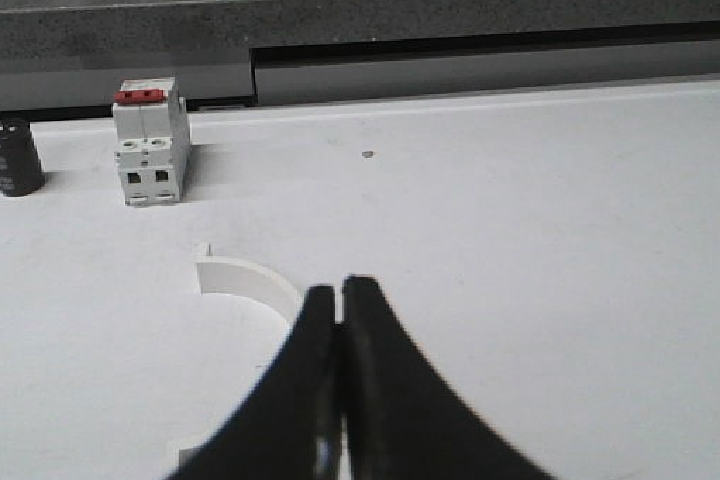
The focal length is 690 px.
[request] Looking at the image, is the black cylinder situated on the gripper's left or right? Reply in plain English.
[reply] The side of the gripper that the black cylinder is on is the left.
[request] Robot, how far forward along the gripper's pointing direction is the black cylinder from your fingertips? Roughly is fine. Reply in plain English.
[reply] The fingertips would draw level with the black cylinder after a forward move of 332 mm.
